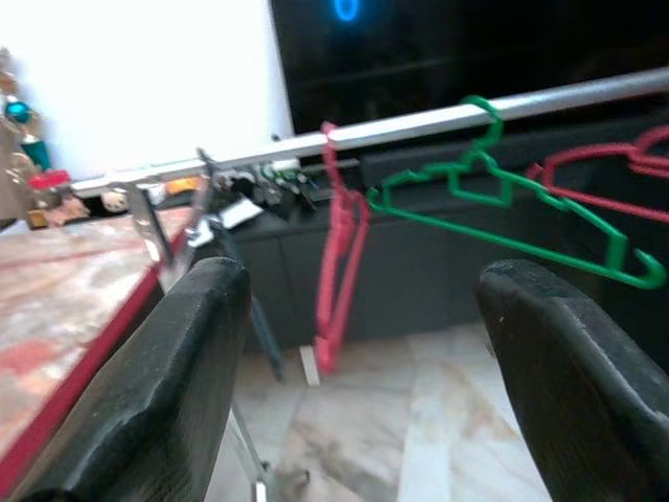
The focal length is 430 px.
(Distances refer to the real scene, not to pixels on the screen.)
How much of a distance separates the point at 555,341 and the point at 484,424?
111.6 cm

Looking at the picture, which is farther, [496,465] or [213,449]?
[496,465]

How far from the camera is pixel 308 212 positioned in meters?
0.970

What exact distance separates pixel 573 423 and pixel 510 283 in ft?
0.101

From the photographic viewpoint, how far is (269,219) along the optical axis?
0.970 meters

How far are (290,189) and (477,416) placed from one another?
0.749 meters

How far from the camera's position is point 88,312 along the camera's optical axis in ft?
1.541

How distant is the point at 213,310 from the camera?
0.243 feet

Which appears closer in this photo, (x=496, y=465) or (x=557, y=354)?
(x=557, y=354)

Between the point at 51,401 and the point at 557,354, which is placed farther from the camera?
the point at 51,401

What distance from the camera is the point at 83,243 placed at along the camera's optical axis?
69.5 centimetres

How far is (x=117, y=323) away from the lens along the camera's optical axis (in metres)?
0.459

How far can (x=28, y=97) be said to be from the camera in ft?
3.824

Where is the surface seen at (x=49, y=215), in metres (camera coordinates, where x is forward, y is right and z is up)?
(1.116, -0.779, 0.090)

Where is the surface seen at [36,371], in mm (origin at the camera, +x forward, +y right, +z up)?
(382, -279, -112)

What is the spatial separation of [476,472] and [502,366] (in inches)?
39.76

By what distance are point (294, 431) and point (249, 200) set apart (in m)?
0.609

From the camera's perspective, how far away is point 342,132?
500 mm

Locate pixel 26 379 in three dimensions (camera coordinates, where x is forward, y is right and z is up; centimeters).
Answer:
(37.2, -28.1, -11.5)

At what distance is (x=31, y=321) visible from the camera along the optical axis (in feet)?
1.535

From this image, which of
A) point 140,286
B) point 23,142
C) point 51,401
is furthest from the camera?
point 23,142

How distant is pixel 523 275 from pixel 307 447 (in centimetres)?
108.8

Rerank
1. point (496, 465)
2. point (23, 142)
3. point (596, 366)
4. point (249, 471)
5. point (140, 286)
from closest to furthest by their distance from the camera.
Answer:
1. point (596, 366)
2. point (140, 286)
3. point (249, 471)
4. point (496, 465)
5. point (23, 142)
